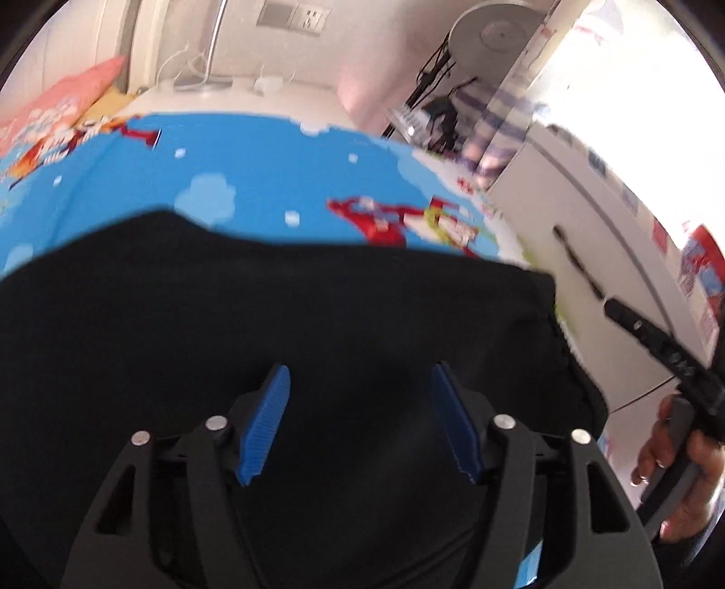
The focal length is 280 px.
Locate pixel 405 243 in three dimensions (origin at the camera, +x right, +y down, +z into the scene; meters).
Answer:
(0.040, -0.049, 0.247)

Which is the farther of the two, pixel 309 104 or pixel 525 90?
pixel 309 104

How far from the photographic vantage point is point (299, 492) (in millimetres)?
96

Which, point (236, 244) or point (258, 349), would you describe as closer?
point (258, 349)

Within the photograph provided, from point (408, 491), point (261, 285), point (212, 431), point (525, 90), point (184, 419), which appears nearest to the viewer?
point (212, 431)

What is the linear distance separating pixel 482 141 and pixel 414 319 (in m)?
0.492

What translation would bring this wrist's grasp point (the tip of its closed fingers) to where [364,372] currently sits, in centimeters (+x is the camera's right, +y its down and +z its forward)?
(0.2, 0.4, 1.2)

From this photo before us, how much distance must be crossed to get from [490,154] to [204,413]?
0.584m

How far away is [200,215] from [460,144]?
1.908 ft

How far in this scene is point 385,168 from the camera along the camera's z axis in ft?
1.070

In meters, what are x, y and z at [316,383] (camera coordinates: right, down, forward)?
(-0.022, 0.042, 0.131)

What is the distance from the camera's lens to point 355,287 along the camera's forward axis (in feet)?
0.544

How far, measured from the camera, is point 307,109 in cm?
46.9

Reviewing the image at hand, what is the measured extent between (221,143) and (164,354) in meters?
0.248

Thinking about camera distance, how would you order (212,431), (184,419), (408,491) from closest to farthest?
1. (212,431)
2. (184,419)
3. (408,491)

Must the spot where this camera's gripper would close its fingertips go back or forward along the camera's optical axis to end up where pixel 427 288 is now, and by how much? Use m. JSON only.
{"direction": "forward", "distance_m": 0.055}

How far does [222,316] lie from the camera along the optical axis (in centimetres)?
12.9

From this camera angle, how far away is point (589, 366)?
0.274 metres

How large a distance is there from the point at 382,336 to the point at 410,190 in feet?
0.737

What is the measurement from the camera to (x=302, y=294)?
0.497 ft

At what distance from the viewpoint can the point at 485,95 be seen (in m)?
0.509

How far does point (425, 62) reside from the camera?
0.592m

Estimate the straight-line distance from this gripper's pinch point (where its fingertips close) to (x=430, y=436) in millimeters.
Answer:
55

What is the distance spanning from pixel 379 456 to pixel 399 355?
0.057 metres

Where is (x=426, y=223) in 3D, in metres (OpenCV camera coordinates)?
(0.069, -0.079, 0.283)

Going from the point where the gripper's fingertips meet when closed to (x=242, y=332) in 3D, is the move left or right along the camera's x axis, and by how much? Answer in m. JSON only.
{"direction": "left", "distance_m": 0.058}

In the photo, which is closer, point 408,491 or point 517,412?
point 408,491
